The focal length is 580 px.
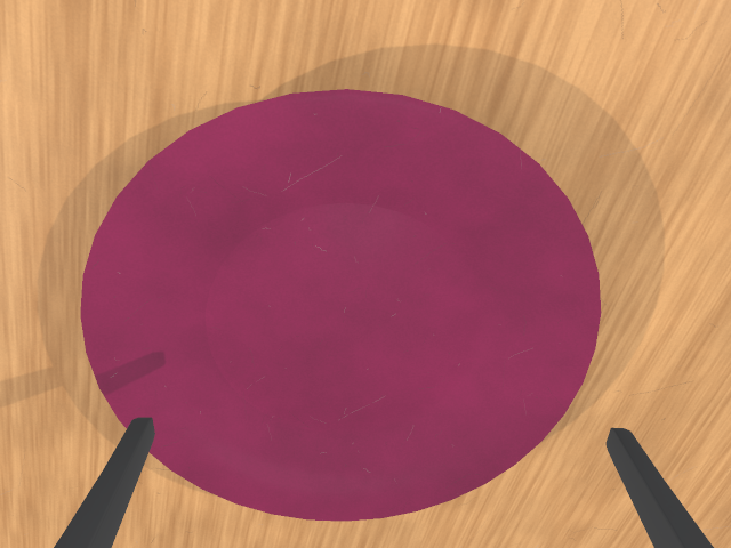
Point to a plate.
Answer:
(340, 305)

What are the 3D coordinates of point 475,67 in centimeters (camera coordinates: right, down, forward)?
(3.6, -6.8, 19.1)

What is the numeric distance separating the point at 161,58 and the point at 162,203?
4.6 centimetres

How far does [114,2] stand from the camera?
0.582ft

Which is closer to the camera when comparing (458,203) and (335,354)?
(458,203)

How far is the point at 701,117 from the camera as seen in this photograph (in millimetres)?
202

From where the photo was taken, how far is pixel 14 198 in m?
0.206

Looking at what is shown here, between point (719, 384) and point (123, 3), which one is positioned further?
point (719, 384)

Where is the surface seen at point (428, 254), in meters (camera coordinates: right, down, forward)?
(0.024, -0.008, 0.219)

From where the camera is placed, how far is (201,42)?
0.184 metres

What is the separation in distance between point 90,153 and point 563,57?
16.3 centimetres

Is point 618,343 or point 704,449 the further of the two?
point 704,449

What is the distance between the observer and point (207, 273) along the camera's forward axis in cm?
21.8

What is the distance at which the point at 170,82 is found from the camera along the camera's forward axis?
0.621 ft

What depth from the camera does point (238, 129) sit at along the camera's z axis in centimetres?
18.1

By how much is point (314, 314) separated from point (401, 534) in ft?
0.480

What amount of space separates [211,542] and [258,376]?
117mm

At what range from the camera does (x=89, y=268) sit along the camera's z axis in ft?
0.662
